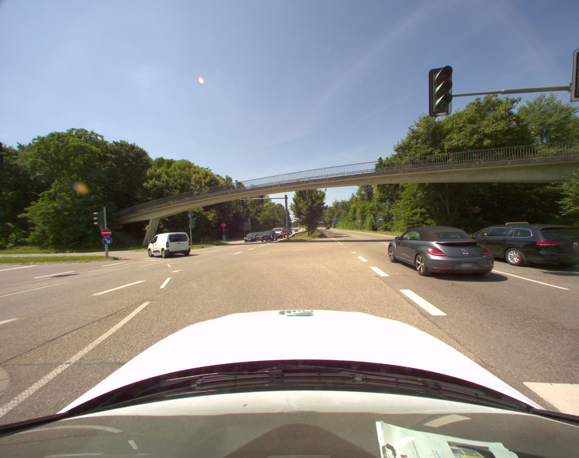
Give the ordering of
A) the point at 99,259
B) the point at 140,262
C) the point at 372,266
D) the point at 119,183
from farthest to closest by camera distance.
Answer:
the point at 119,183 > the point at 99,259 > the point at 140,262 > the point at 372,266

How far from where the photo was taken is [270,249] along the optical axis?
1671 cm

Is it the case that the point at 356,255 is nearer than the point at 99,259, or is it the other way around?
the point at 356,255

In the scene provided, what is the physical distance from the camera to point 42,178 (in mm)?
35128

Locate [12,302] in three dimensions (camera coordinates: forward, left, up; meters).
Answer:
(5.64, 7.31, -1.92)

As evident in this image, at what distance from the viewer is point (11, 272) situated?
12.6 meters

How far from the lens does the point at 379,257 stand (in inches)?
413

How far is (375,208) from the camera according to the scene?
42.2 m

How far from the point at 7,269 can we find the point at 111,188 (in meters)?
31.4

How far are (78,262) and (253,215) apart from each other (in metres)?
54.8

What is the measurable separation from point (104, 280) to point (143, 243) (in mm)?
30743

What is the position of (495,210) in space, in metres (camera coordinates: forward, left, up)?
(27.70, -25.81, 2.20)

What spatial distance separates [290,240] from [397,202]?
2122 cm

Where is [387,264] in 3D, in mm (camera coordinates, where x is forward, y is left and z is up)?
(8600, -3732, -1450)

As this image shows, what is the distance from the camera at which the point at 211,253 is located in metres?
16.8

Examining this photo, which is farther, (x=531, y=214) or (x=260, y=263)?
(x=531, y=214)

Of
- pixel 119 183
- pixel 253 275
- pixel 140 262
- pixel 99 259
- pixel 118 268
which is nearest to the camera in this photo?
pixel 253 275

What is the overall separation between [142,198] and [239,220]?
22.1 metres

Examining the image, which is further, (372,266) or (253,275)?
(372,266)

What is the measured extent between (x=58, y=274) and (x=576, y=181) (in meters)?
30.8

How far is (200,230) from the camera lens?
41.0m

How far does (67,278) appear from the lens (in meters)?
9.44

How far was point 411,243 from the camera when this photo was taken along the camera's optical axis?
7395 millimetres
